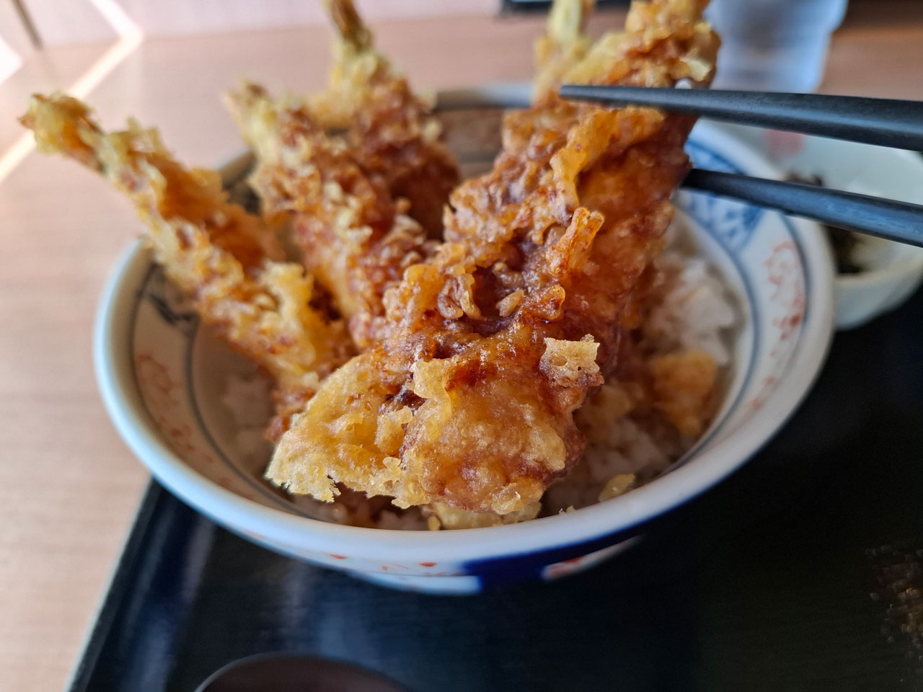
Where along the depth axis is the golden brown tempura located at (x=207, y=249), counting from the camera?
The depth of the golden brown tempura located at (x=207, y=249) is 17.5 centimeters.
